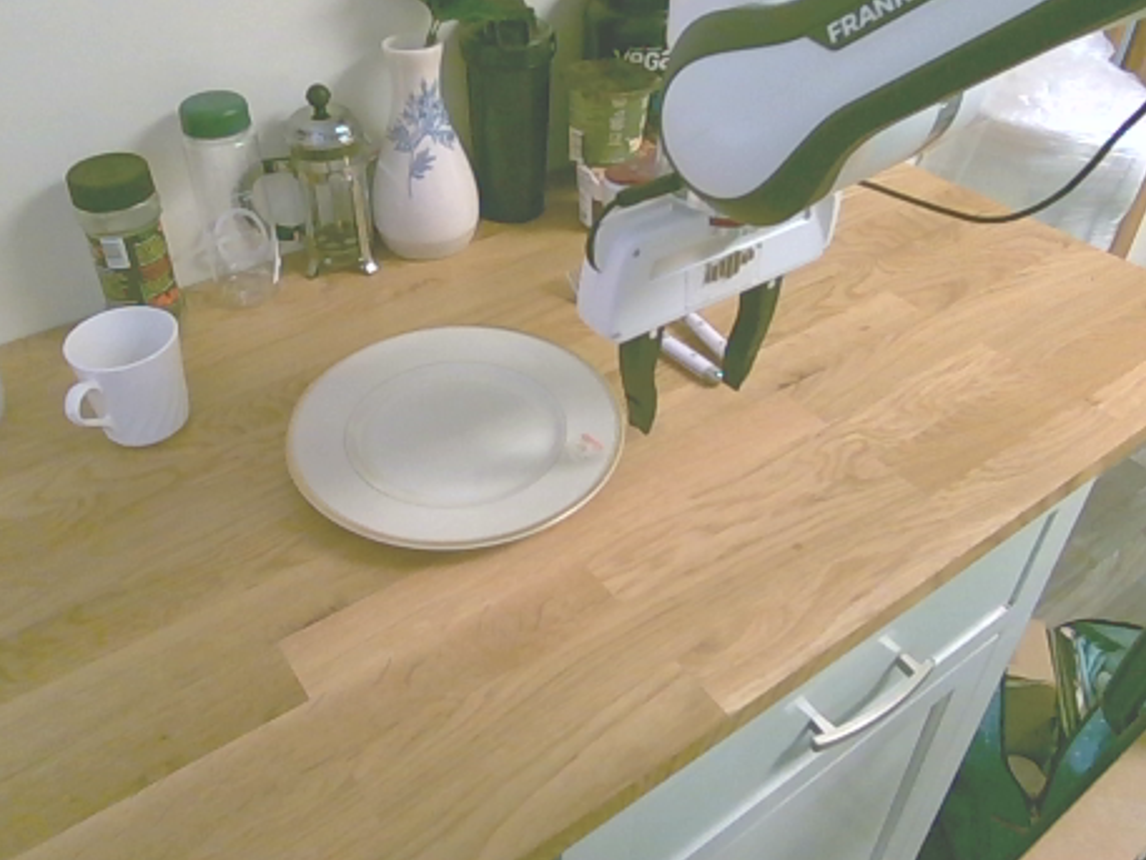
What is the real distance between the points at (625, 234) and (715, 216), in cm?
6.4
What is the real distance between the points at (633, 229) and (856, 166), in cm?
15.9
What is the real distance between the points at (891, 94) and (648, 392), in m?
0.318
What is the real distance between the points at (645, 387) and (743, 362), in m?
0.095
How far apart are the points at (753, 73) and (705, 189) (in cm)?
6.0
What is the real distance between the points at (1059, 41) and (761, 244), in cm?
30.3
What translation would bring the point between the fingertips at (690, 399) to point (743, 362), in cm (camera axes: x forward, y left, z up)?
-0.2, -3.8, 2.8
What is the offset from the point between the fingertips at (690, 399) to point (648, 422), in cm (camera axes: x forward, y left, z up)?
-3.1, 3.6, -1.5
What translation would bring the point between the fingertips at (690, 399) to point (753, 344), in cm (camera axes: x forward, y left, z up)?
-1.0, -4.4, 4.0
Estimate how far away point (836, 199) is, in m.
0.657
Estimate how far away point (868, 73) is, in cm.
39.0
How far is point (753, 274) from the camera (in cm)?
65.8
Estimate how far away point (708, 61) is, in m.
0.437
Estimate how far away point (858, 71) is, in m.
0.392
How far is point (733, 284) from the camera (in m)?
0.651
